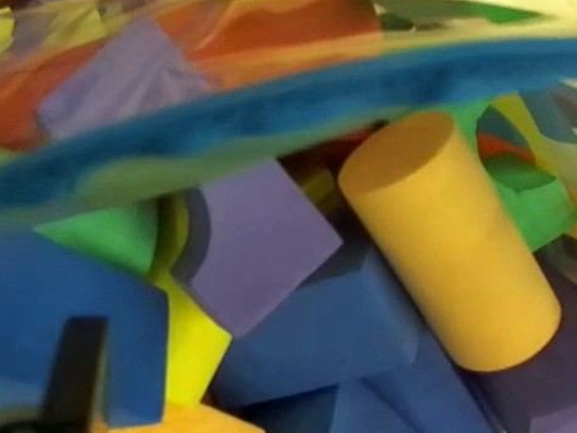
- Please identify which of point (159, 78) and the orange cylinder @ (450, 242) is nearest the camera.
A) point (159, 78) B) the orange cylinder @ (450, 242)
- A
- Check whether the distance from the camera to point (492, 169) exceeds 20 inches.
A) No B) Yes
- A
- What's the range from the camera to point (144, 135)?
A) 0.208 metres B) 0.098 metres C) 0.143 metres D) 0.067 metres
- B
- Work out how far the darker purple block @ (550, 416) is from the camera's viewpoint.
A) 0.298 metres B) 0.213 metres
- A
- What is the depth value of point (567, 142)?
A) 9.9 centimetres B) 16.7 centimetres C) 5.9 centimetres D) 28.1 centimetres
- D
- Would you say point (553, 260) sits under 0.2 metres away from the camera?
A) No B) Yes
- A
